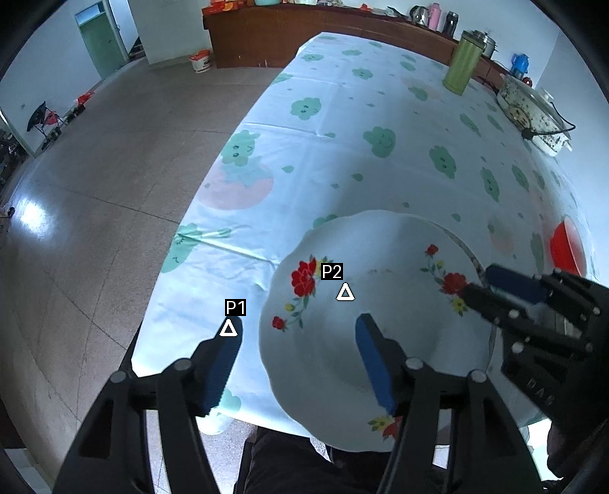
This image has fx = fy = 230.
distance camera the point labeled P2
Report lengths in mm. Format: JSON {"answer_mm": 177}
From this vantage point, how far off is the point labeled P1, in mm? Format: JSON {"answer_mm": 96}
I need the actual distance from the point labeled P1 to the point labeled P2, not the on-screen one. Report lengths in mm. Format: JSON {"answer_mm": 106}
